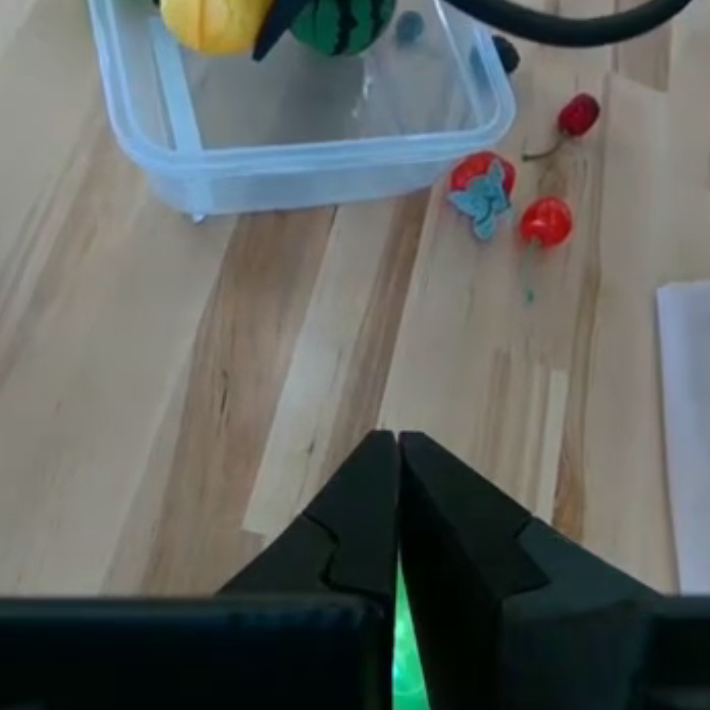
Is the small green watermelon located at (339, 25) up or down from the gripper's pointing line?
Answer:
Up.
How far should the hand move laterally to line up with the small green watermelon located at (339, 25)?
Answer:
15mm to the left.
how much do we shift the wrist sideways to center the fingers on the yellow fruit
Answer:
60mm to the left.
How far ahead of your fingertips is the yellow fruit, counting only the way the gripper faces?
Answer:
~223mm.
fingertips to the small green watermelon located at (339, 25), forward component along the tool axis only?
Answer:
~250mm.
